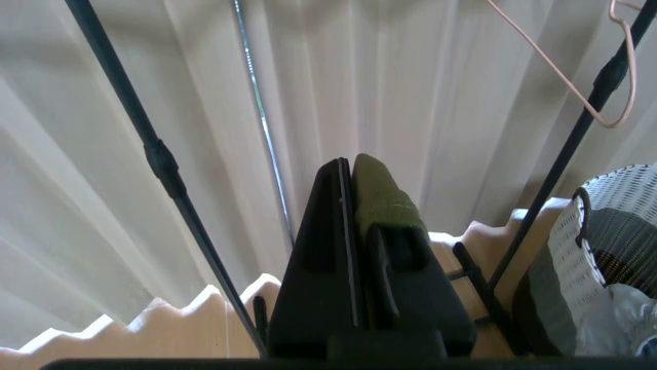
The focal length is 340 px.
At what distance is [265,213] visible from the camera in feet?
3.06

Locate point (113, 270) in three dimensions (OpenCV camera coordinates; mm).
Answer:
(-644, 264, 1003)

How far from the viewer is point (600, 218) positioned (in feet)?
3.29

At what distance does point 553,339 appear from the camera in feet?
2.85

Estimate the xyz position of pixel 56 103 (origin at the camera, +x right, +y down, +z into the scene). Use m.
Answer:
(-0.479, -0.141, 0.591)

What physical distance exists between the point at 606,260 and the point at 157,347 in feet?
4.81

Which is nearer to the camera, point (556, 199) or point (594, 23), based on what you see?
point (594, 23)

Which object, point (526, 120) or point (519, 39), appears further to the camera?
point (526, 120)

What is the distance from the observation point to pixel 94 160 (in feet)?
2.26

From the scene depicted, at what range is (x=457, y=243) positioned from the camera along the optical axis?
4.161ft

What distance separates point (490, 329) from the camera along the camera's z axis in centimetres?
105.9

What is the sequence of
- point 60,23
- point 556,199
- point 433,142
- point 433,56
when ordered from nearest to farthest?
1. point 60,23
2. point 433,56
3. point 433,142
4. point 556,199

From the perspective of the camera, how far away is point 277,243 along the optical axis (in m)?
1.03

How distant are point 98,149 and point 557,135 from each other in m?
1.21

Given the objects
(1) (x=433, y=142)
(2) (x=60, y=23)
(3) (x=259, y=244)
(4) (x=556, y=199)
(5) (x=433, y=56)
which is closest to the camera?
(2) (x=60, y=23)

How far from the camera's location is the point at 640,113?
1041mm

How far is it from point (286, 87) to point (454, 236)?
92.3cm

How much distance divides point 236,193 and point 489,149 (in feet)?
2.38

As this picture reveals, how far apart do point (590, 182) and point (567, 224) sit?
138mm

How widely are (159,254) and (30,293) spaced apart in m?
0.38

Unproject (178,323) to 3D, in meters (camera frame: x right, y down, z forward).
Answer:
(-0.514, 0.482, 1.151)

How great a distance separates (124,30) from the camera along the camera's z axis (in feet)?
1.79

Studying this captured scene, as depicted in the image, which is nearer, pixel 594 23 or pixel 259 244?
pixel 594 23
